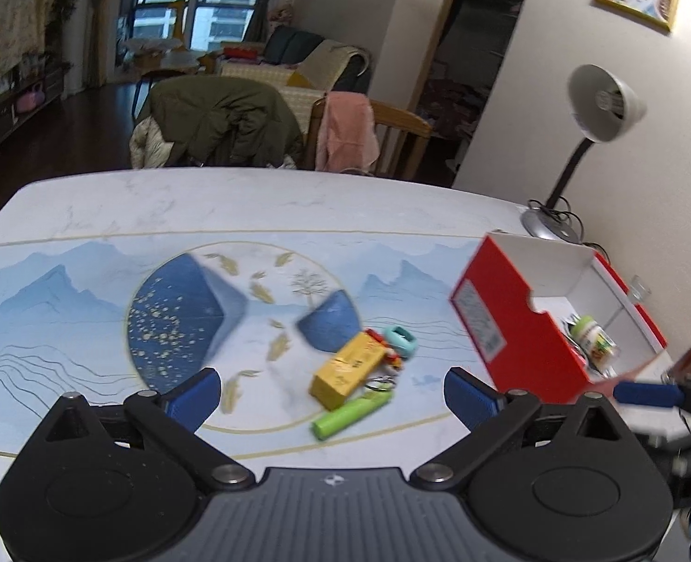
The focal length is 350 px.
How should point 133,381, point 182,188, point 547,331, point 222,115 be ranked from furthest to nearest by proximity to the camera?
point 222,115
point 182,188
point 547,331
point 133,381

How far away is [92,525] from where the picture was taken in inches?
1.38

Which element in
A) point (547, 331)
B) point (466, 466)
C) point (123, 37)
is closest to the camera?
point (466, 466)

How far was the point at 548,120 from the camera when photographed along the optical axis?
0.901 m

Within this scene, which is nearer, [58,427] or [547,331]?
[58,427]

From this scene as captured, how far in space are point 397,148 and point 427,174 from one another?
71.0cm

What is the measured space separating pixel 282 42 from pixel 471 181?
305.4 cm

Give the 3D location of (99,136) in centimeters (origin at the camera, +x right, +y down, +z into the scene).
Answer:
(-200.5, -120.7, 216.2)

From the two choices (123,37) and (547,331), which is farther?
(123,37)

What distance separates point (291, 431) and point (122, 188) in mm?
458

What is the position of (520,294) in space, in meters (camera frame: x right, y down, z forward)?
(0.184, 0.014, 0.334)

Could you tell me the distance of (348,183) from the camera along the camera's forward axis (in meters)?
0.631

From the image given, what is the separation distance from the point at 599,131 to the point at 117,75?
5.011m

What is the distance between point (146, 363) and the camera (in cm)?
27.7

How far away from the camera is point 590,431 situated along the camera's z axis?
0.074 m

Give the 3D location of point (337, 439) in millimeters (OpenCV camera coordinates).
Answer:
(-6, 135, 276)

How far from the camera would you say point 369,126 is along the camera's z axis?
1152 mm

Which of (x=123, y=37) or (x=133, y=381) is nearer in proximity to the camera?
(x=133, y=381)

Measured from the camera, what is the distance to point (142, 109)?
92.7 centimetres

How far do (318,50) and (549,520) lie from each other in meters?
2.663

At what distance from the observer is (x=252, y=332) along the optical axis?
338 mm

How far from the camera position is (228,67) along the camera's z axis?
2100mm

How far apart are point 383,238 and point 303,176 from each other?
206mm
